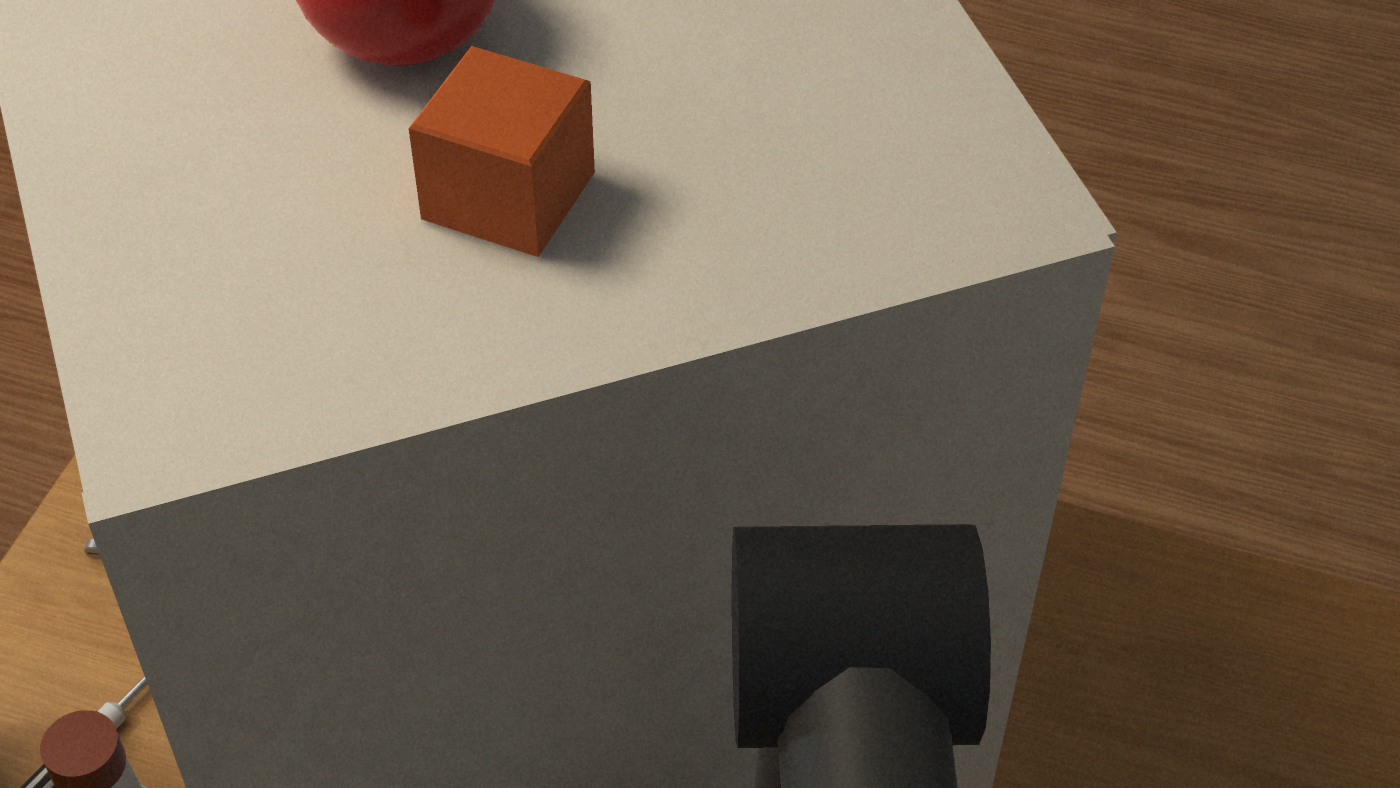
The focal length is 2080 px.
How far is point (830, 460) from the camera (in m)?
0.66
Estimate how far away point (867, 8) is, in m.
0.70
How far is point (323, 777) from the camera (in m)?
0.69
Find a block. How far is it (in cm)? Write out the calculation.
Location: (503, 150)
Edges: (474, 235), (529, 63)
Span in pixels = sqrt((529 - 474)**2 + (235 - 63)**2) = 181 px
Actual span ~ 5.4 cm
Depth = focal length * actual span / span in pixels = 2080 * 5.4 / 181 = 62.1 cm
